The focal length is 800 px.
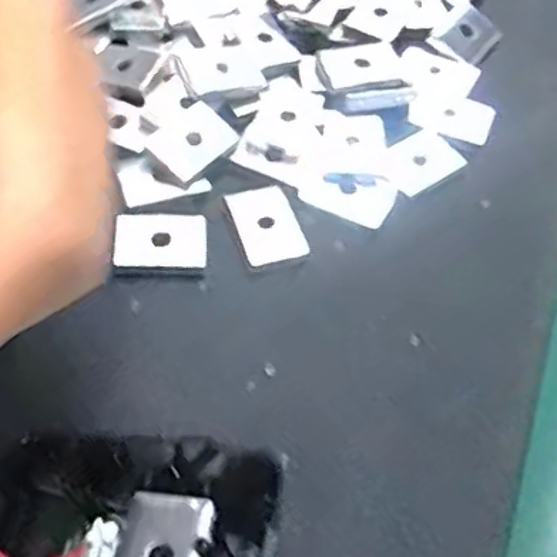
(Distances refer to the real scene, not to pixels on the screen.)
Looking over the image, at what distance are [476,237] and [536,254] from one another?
0.75 inches

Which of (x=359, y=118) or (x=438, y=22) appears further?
(x=438, y=22)

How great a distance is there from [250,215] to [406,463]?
88 millimetres

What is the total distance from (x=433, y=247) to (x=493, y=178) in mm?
38

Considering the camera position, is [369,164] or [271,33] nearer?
[369,164]

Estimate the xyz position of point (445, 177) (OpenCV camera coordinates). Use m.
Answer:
(0.056, -0.035, 0.279)

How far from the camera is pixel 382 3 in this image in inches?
12.36

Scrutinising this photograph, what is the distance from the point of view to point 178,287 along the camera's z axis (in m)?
0.244

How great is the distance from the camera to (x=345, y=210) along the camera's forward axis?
0.864ft

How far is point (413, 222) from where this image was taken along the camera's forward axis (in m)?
0.266

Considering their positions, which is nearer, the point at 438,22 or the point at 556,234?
the point at 556,234

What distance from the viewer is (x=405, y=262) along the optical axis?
0.845 ft

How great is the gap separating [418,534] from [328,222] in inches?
3.88

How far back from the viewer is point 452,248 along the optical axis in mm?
264

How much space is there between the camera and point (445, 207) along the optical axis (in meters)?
0.272

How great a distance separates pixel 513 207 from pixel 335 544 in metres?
0.130

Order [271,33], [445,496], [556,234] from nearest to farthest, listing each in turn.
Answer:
[445,496]
[556,234]
[271,33]

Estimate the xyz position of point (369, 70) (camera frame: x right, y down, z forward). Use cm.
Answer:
(3.3, -7.6, 29.3)

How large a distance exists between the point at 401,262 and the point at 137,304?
8.4cm

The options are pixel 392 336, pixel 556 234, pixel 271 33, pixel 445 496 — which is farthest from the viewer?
pixel 271 33

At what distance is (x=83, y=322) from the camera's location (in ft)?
0.759

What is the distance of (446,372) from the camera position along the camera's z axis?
237 millimetres

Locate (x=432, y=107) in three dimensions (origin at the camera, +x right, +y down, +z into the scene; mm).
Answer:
(55, -62, 293)
